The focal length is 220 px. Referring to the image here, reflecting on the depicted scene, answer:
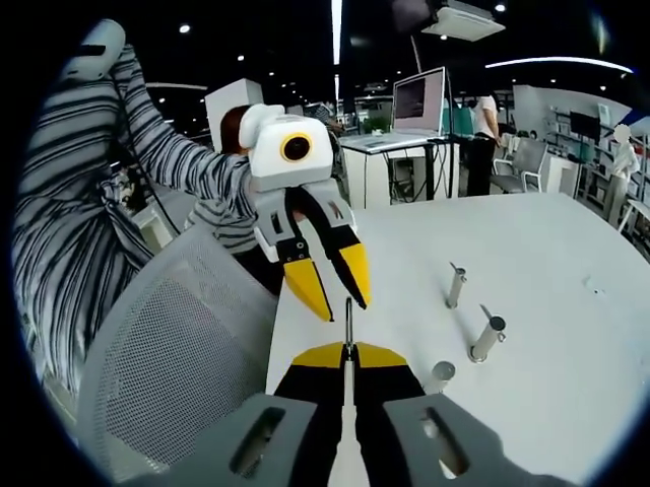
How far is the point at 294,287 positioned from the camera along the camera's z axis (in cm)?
15.1

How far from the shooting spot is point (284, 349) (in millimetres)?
248

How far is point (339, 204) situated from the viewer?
193 millimetres

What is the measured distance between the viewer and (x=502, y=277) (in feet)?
0.929

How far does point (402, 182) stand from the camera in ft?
8.821

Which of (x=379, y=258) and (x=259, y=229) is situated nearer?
(x=259, y=229)

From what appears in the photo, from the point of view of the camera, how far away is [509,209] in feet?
1.566

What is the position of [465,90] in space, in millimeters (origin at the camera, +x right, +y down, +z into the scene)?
(1072, -1329, 1198)

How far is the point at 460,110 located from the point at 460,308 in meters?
1.752

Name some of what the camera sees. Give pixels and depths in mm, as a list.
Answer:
- monitor (418, 96): 573 mm

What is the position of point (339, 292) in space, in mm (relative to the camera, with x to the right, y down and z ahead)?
(2, 68, 325)

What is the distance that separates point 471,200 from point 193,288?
2.326ft

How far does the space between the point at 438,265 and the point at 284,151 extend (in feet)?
0.985

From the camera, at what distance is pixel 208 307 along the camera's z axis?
0.254 metres

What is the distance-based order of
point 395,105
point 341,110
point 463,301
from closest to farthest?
point 463,301 < point 395,105 < point 341,110

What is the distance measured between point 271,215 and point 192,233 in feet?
0.659

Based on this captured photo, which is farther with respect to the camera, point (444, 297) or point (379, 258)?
point (379, 258)

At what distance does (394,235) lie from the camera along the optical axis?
0.440 metres
